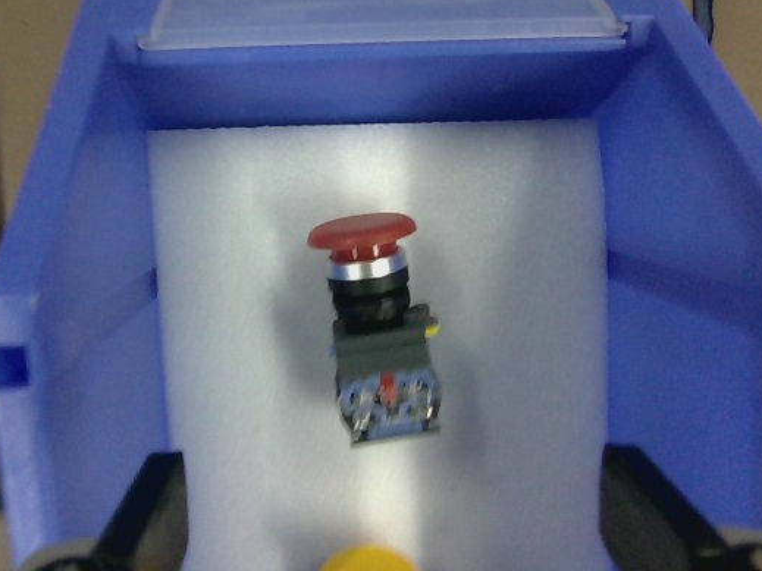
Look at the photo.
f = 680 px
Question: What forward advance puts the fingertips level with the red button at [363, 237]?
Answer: 3.1 in

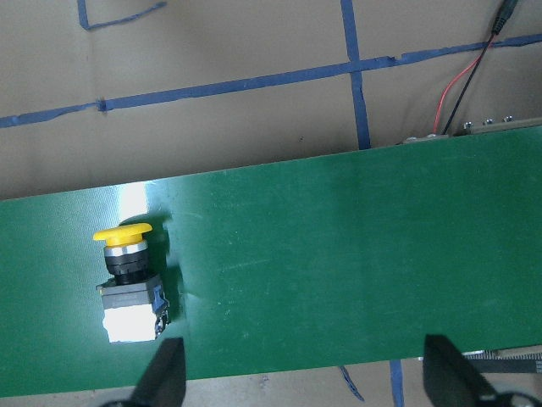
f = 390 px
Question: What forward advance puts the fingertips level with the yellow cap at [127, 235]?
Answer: 4.7 in

